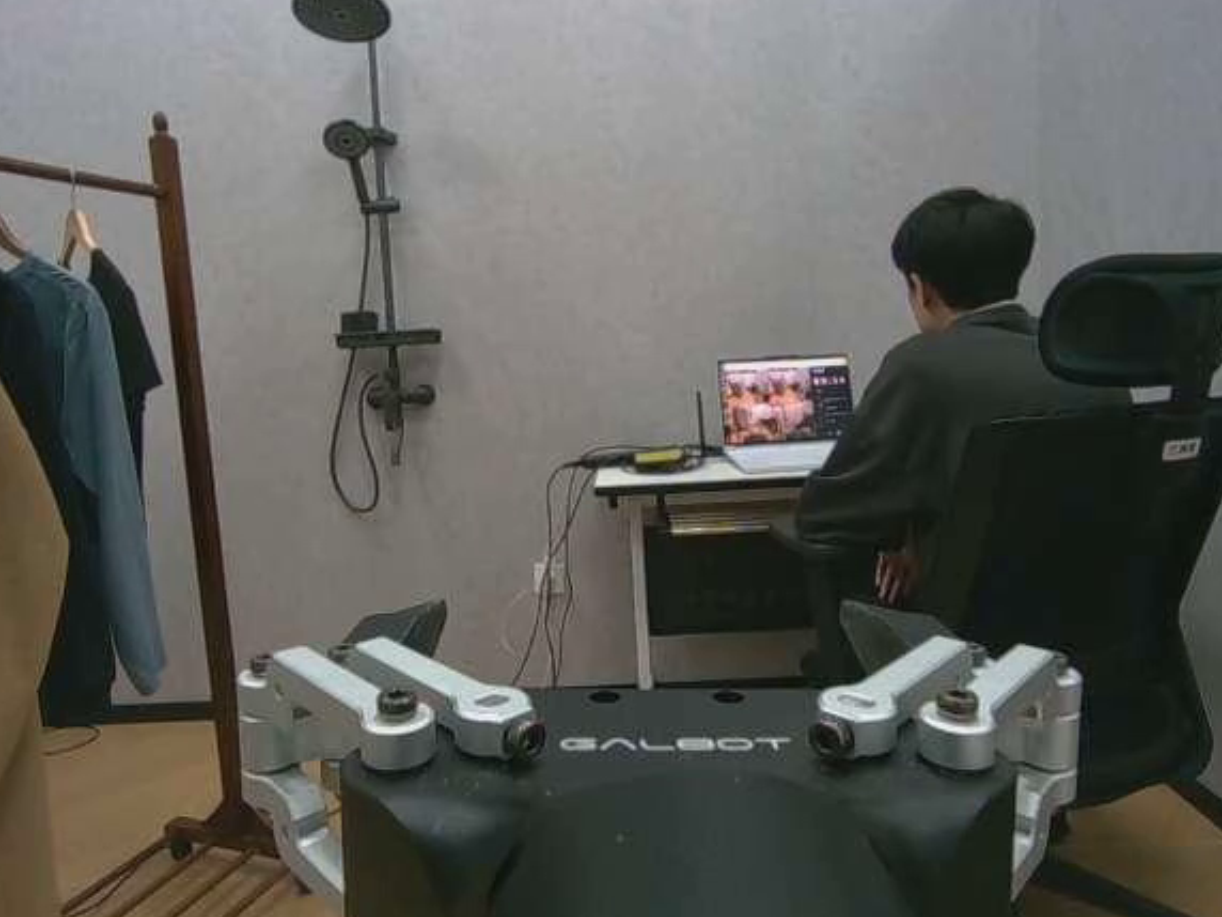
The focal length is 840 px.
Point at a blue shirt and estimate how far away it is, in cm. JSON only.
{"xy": [71, 317], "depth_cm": 115.7}
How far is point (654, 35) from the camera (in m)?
2.226
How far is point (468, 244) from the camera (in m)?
2.295
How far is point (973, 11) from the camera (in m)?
2.191
